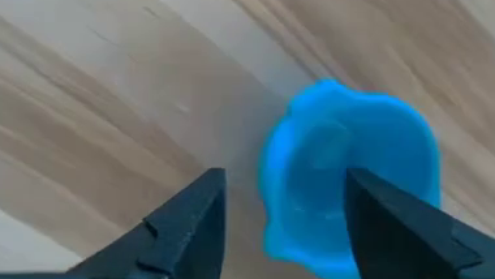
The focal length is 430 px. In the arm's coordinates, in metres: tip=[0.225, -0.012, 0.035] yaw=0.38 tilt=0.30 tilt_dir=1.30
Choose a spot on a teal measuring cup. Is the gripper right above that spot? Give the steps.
Teal measuring cup: pixel (313, 166)
Where the gripper would land: (253, 143)
Gap right in the image ≈ 0.019 m
Gap up in the image ≈ -0.006 m
Image right, in the arm's axes = (cos(yaw), sin(yaw)) = (cos(0.38), sin(0.38)) = (0.929, 0.371)
Image up, in the arm's axes = (-sin(yaw), cos(yaw)) = (-0.371, 0.929)
Move = gap right × image right + gap up × image up = 0.019 × (0.929, 0.371) + (-0.006) × (-0.371, 0.929) = (0.020, 0.001) m
Goal = tip + move = (0.225, -0.012) + (0.020, 0.001) = (0.245, -0.011) m
Length of the move = √(0.020² + 0.001²) = 0.02002 m
Lined up (within 0.02 m)? 0.02002 ≥ 0.02, so no
